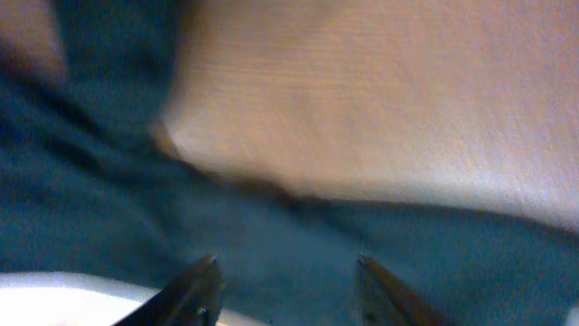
[request] Give me the range from the camera to point x=133, y=295.
A. 28 centimetres
B. 52 centimetres
[reply] A.
[request] Point x=270, y=173 — depth?
A. 11 centimetres
B. 22 centimetres
C. 5 centimetres
[reply] B.
[request] I want the depth gap: how far behind point x=292, y=194 is point x=77, y=289?
A. 4 centimetres
B. 2 centimetres
C. 8 centimetres
D. 17 centimetres
[reply] C.
[request] Work out how far point x=236, y=228 is from the camera's viewpoint.
A. 34 centimetres
B. 23 centimetres
C. 16 centimetres
D. 48 centimetres
[reply] B.
[request] camera to point x=330, y=151 distance pls
A. 53 centimetres
B. 20 centimetres
C. 33 centimetres
D. 86 centimetres
[reply] B.
[request] does point x=467, y=94 sit further than 30 centimetres away from the lens
A. No
B. Yes
[reply] A.
[request] How far are point x=133, y=295 and point x=77, y=289 from each other?
A. 7 centimetres
B. 3 centimetres
[reply] A.
[request] Checking: how far is point x=270, y=173 from point x=330, y=151?
A. 9 centimetres
B. 5 centimetres
[reply] B.
